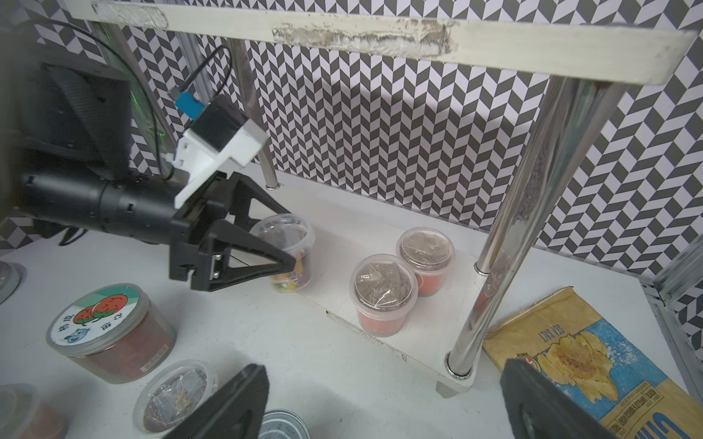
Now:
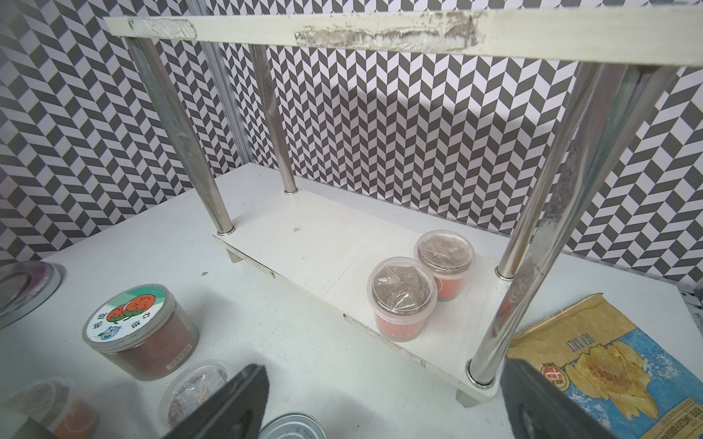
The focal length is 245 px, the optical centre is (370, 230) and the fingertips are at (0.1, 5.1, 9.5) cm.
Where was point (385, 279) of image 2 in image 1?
[367, 276]
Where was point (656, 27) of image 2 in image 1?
[608, 47]
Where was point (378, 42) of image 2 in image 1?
[356, 44]
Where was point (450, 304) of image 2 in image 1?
[431, 299]
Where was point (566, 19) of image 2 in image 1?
[531, 34]
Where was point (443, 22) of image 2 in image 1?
[418, 29]
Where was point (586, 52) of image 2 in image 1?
[547, 66]
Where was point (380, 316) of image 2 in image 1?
[362, 312]
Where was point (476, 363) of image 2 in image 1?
[454, 355]
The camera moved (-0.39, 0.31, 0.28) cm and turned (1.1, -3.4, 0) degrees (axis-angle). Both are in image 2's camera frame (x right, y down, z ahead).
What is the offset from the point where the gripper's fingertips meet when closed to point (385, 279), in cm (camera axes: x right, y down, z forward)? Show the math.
Same point in image 1: (367, 276)
Lens distortion: small
Without the rotation = (367, 276) rotated by (-1.1, 3.4, 0) degrees = (382, 281)
Disparity in x = 382 − 385 = -3 px, too small to triangulate
Depth by eye ≈ 28.3 cm
Right of the camera ≈ 1.7 cm
Down from the camera ≈ 5.3 cm
Offset = (right, down, depth) − fingertips = (1.7, 5.3, 28.3) − (0.1, 5.1, 9.5) = (1.6, 0.2, 18.8) cm
Between the fingers? no
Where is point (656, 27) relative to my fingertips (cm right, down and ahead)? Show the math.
Same point in image 1: (608, 47)
Lens distortion: small
Without the rotation = (608, 47) rotated by (-1.1, 3.4, 0) degrees = (634, 43)
Disparity in x = 634 − 656 = -22 px
Pixels from centre = 634 − 370 = 264 px
Depth = (focal length × move right − pixels from centre × move ahead) ÷ disparity = (245 × (-0.39) − 264 × 0.28) ÷ (-22) = (-95.55 − 73.92) ÷ (-22) = -169.47 ÷ (-22) = 7.7 cm
Right of the camera ≈ 9.0 cm
Down from the camera ≈ -6.1 cm
Offset = (right, down, depth) − fingertips = (9.0, -6.1, 7.7) − (0.1, 5.1, 9.5) = (8.9, -11.2, -1.8) cm
Between the fingers? no
